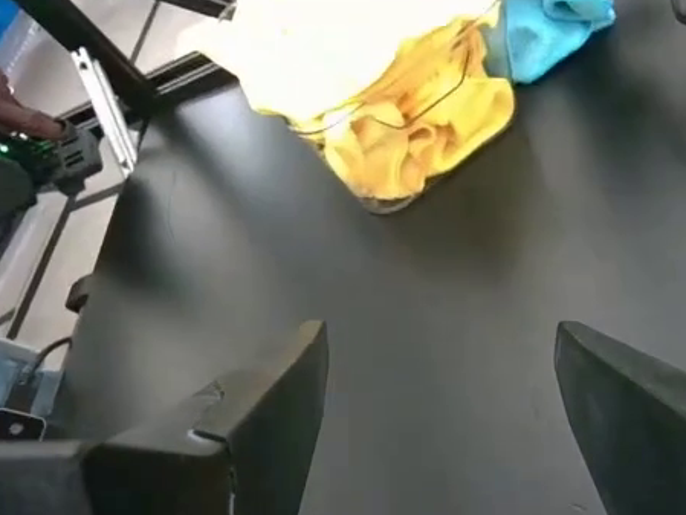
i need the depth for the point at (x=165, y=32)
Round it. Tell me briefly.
The scene depth at the point at (x=165, y=32) is 286 centimeters.
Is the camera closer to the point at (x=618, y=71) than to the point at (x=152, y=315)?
yes
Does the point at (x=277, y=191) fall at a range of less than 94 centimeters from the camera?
yes
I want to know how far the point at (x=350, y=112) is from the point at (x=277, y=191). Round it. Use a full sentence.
Measured in 3D, the distance from the point at (x=350, y=112) to the point at (x=277, y=191) is 17 centimeters.
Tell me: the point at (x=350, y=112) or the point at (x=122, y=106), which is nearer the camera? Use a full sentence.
Of the point at (x=350, y=112) and the point at (x=122, y=106), the one in front from the camera's view is the point at (x=350, y=112).
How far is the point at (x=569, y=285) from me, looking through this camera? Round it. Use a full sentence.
From the viewpoint of this photo, the point at (x=569, y=285) is 29 centimeters away.
